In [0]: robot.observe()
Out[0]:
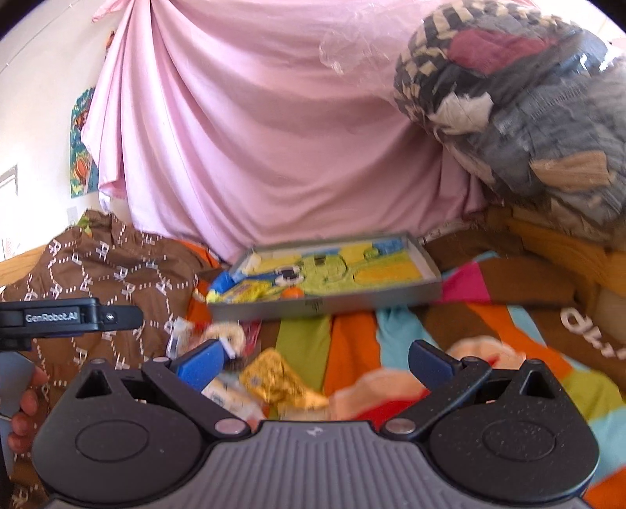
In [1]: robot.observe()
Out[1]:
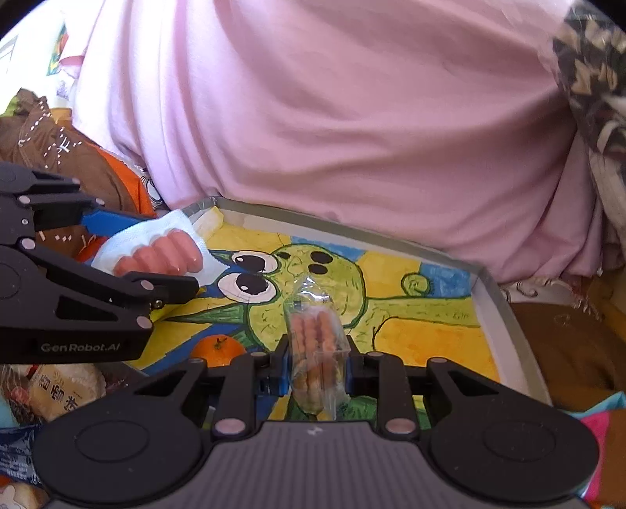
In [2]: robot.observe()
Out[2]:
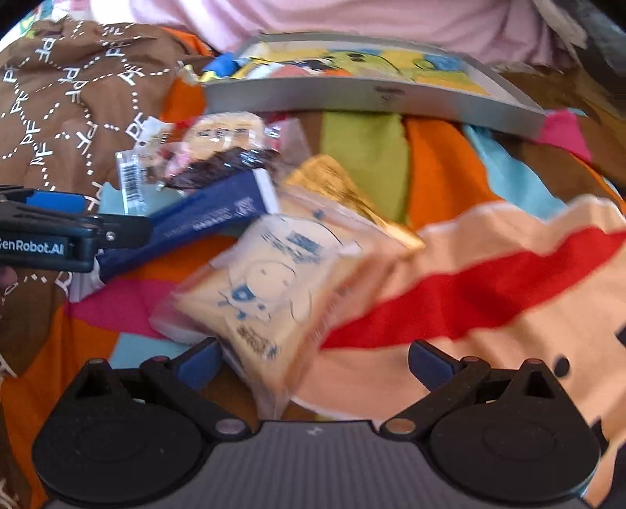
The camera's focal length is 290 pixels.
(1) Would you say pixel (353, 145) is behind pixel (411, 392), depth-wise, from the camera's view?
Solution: Yes.
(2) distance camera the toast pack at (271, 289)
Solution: Approximately 5.8 inches.
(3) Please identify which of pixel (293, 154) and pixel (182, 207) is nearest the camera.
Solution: Pixel (182, 207).
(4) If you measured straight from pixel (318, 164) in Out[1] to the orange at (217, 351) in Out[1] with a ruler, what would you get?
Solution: Approximately 9.1 inches.
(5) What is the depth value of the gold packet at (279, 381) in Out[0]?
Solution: Approximately 13.4 inches.
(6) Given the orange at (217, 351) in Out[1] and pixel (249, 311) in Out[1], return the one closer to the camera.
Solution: The orange at (217, 351) in Out[1].
